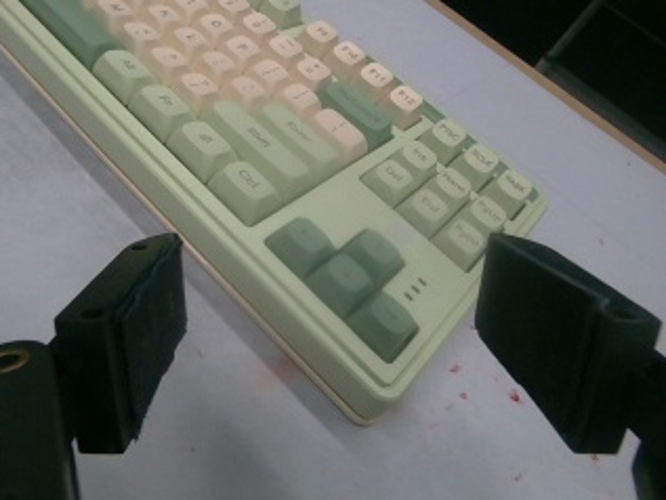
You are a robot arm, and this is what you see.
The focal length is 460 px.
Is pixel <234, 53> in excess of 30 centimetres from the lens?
no
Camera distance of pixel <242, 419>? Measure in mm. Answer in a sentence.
The camera sees pixel <242, 419> at a depth of 138 millimetres.
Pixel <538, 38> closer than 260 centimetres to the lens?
yes
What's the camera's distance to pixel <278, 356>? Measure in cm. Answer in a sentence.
Along the camera's viewing axis, pixel <278, 356> is 15.6 centimetres out.
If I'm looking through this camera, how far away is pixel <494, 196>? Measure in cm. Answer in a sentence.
From the lens, pixel <494, 196> is about 21.1 centimetres away.
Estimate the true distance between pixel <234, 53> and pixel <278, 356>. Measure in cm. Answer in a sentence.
From pixel <234, 53> to pixel <278, 356> it is 13.7 centimetres.
